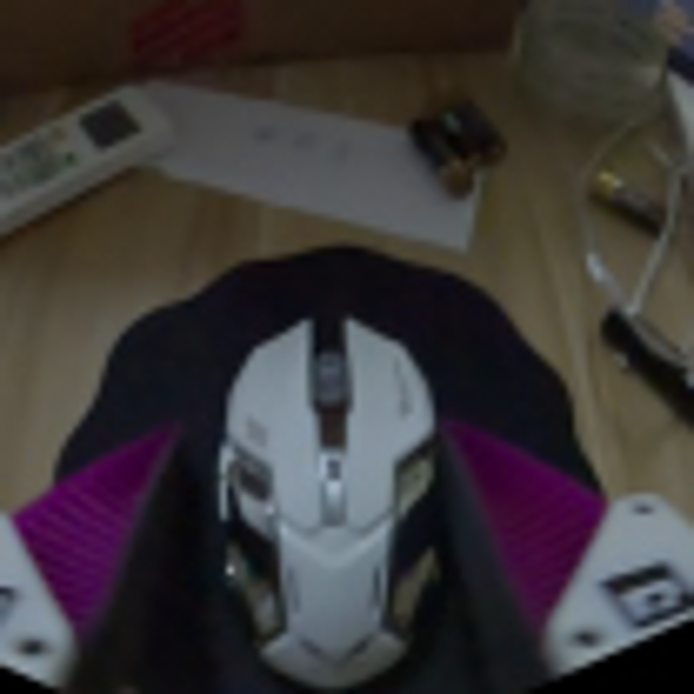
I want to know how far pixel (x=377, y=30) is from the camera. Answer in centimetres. 32.9 cm
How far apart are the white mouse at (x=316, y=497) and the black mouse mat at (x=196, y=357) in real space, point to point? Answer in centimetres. 8.4 cm
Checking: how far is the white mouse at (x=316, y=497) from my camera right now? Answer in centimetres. 18.2 cm
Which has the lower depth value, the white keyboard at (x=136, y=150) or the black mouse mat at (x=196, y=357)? the black mouse mat
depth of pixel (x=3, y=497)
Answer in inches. 7.8 in
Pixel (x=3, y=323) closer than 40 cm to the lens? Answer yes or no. yes
